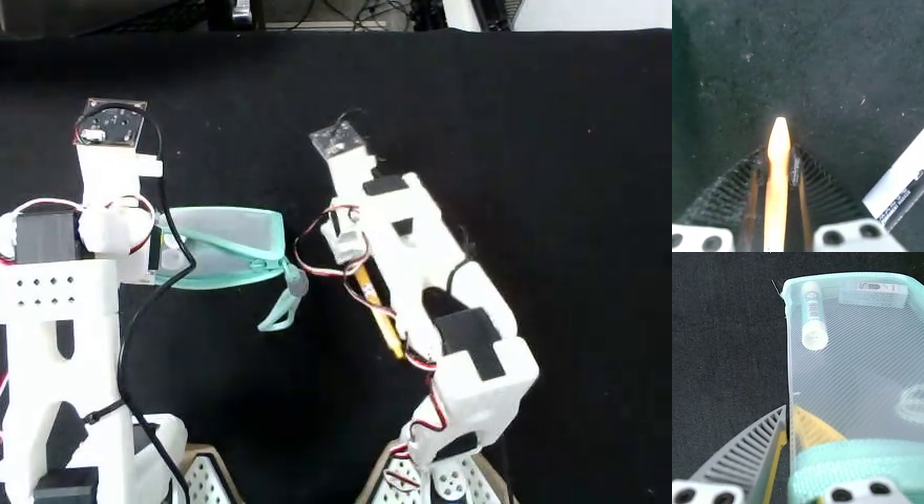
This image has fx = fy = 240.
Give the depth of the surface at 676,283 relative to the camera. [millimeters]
Around 209mm

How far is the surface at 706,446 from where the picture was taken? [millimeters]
Around 249mm

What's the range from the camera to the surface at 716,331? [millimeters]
Around 218mm

